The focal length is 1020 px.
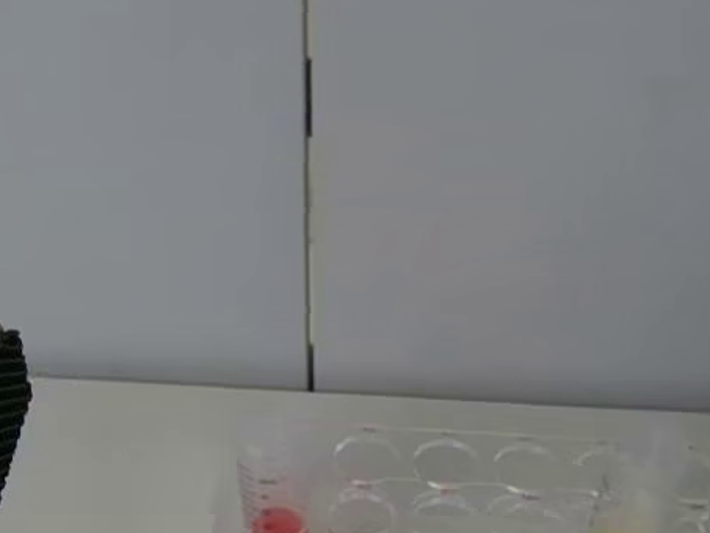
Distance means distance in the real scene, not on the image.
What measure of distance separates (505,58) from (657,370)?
0.214 m

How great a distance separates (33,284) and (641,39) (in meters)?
0.342

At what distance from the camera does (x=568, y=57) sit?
1.600 ft

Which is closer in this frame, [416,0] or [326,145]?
[416,0]

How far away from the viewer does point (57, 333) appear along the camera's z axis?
59.3 cm

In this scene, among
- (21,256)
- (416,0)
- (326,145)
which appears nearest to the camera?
(416,0)

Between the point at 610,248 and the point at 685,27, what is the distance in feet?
0.394

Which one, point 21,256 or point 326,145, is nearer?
point 326,145

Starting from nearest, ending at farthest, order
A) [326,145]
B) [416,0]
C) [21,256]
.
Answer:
[416,0], [326,145], [21,256]

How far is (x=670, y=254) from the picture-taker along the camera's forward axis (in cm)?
54.6

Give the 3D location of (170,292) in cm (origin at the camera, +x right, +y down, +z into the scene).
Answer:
(-10.4, 1.6, 57.3)

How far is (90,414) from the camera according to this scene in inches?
22.69

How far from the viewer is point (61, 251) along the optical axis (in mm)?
559

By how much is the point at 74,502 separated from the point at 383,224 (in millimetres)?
218

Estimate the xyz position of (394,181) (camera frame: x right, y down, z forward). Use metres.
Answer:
(0.019, -0.042, 0.527)

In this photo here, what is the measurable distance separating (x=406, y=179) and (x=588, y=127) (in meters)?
0.092

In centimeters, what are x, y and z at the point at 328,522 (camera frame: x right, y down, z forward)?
(-1.4, 12.9, 50.3)

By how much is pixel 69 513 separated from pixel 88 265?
0.136 meters

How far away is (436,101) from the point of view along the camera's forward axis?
1.647 feet

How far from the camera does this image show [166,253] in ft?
1.829

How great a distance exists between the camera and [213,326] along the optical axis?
584mm

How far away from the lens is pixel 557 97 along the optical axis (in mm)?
499
